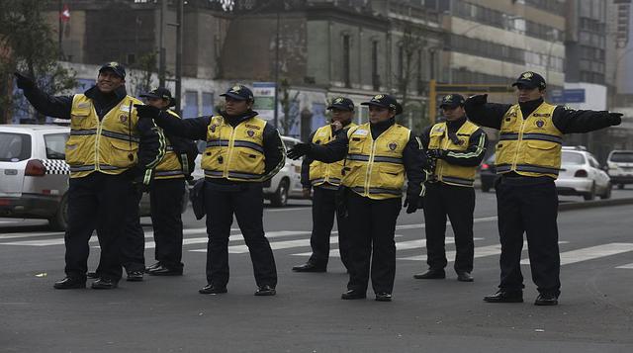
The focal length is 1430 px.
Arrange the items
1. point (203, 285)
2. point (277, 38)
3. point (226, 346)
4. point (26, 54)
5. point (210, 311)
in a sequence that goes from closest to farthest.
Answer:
point (226, 346)
point (210, 311)
point (203, 285)
point (26, 54)
point (277, 38)

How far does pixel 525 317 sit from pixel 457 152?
370 centimetres

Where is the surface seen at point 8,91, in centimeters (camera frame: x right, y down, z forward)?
(-756, -209, 3522)

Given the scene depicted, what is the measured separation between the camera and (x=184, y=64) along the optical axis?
222 feet

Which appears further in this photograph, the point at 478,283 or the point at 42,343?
the point at 478,283

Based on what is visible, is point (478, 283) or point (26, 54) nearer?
point (478, 283)

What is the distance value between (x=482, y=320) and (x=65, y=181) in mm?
10903

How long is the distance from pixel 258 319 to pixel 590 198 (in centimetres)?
2756

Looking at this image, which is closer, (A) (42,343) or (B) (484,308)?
(A) (42,343)

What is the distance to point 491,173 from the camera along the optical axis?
45.4m

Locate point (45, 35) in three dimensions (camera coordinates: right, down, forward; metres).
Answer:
(-6.43, -3.36, 34.12)

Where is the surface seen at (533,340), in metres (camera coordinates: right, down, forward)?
(1.44, 1.09, 9.51)

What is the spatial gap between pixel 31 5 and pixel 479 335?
25.4 m

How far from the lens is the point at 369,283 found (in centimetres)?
1380

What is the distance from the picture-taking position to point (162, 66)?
38250mm

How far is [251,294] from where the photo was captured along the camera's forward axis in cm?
1234

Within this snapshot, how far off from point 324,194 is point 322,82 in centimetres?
5605

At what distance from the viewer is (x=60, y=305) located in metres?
11.2

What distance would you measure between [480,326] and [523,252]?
26.4 ft

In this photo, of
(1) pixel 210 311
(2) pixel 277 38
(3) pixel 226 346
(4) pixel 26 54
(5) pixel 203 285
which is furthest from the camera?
(2) pixel 277 38

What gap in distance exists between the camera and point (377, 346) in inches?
358

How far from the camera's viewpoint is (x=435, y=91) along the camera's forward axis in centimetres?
6269

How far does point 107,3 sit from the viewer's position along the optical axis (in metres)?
67.4
